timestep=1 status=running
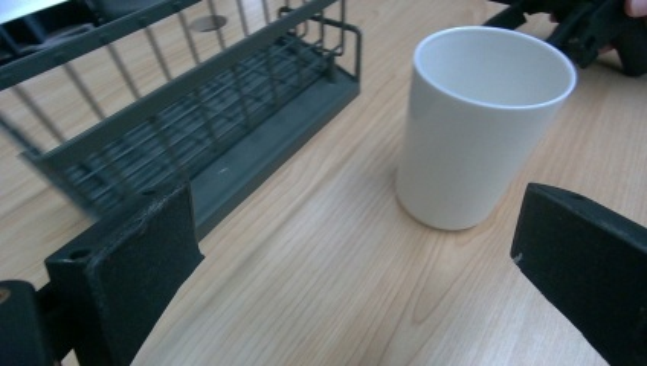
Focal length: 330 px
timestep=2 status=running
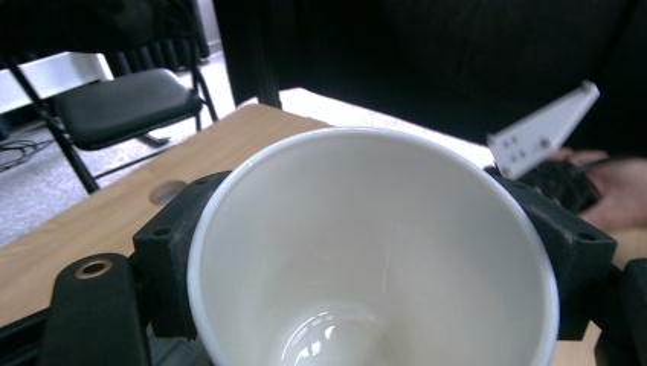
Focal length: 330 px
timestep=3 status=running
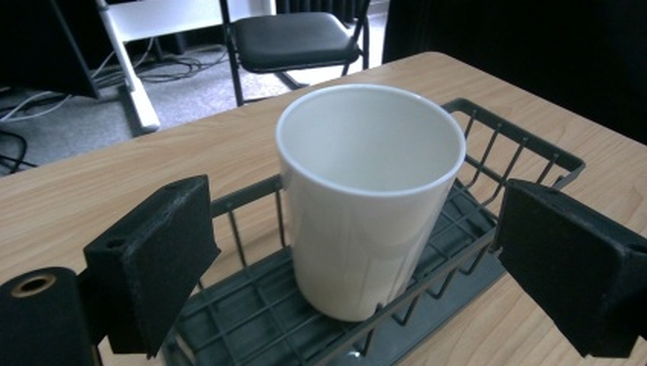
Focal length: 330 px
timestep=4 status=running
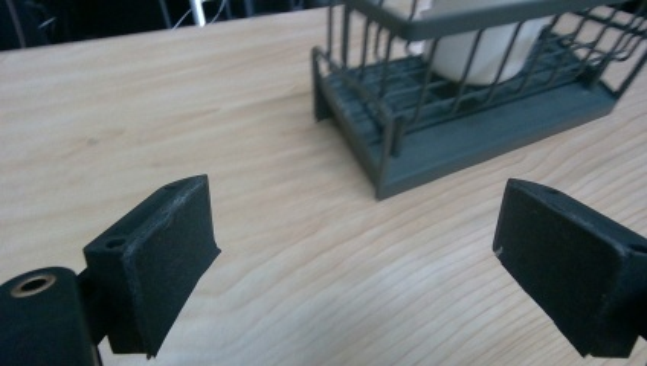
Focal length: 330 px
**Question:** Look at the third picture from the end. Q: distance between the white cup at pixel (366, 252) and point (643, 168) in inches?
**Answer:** Straight line: 10.9 inches.

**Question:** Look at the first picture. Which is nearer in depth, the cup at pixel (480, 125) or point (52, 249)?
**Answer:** The cup at pixel (480, 125) is the nearer one.

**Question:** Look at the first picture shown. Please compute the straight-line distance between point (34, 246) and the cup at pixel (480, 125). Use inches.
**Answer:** About 11.2 inches apart.

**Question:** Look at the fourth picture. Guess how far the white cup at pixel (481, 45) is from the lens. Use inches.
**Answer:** 7.3 inches, roughly.

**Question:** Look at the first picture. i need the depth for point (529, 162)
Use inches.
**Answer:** Roughly 9.9 inches.

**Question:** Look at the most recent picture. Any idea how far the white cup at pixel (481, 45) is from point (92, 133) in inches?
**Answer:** Straight line: 10.9 inches.

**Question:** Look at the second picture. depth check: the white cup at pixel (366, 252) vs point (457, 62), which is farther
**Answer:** Point (457, 62) sits farther back.

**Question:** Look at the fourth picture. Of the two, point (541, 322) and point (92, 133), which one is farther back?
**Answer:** The more distant is point (92, 133).

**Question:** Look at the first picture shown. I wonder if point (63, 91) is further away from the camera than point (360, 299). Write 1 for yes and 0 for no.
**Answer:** 1

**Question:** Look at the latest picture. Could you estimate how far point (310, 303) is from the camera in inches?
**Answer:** About 6.2 inches.

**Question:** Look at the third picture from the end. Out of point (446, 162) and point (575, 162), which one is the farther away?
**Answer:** Point (575, 162) is more distant.

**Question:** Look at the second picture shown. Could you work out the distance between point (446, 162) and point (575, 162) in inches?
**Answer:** About 9.5 inches.

